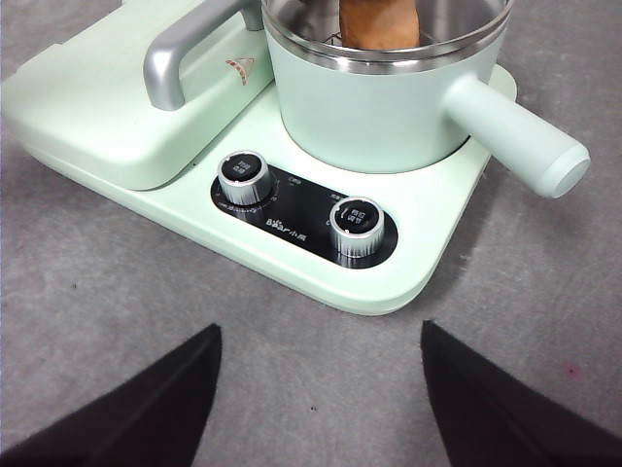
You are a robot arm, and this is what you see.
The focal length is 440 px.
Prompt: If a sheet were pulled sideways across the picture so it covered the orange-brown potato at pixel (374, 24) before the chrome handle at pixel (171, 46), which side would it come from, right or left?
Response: right

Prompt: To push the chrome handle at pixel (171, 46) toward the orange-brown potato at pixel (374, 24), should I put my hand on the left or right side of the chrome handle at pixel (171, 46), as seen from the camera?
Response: left

